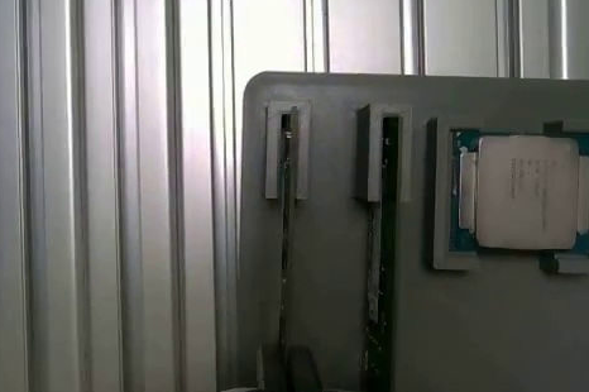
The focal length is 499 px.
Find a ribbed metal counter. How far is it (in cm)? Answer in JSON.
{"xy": [121, 181], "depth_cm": 21.0}
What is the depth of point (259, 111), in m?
0.199
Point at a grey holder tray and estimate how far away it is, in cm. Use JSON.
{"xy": [334, 307], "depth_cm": 19.8}
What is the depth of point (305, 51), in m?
0.206
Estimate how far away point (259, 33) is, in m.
0.207
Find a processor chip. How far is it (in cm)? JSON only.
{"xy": [526, 191], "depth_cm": 18.3}
